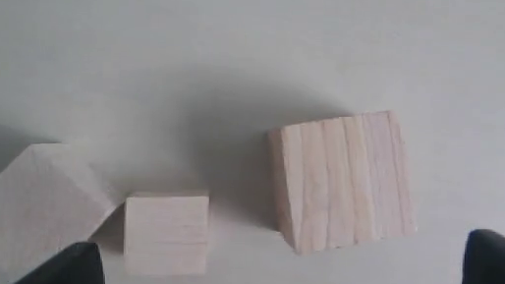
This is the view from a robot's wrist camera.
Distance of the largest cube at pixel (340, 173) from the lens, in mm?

229 mm

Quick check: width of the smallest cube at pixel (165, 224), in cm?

4.0 cm

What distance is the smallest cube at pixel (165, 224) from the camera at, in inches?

9.5 in

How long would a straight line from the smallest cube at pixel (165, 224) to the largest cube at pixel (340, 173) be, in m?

0.090 m

